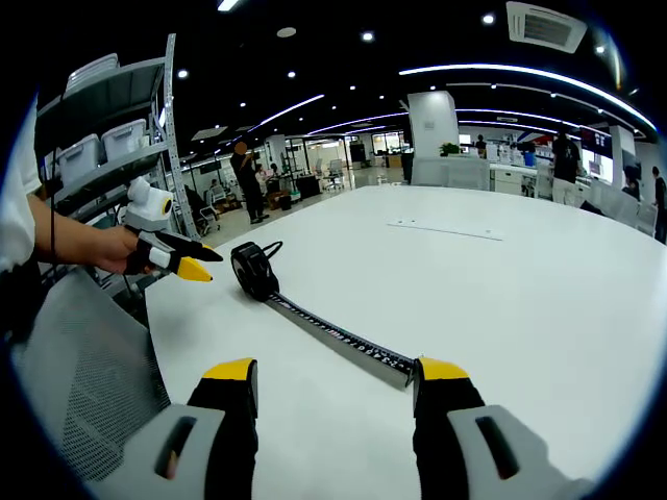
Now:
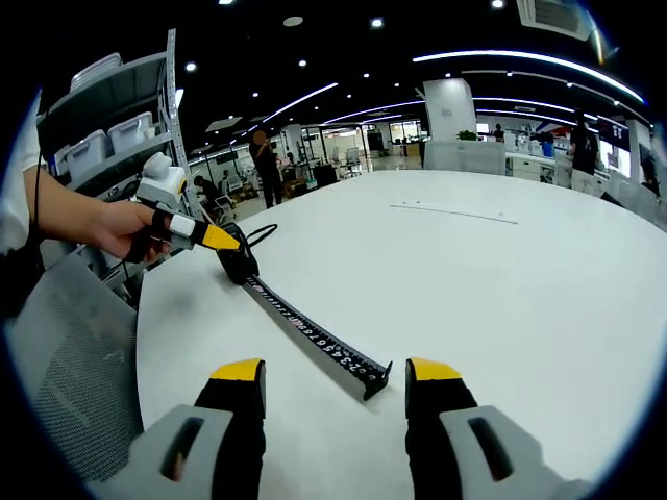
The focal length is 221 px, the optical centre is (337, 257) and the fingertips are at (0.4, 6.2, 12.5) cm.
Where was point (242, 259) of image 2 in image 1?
[263, 278]
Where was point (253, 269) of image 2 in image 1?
[274, 286]
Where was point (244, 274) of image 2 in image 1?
[266, 292]
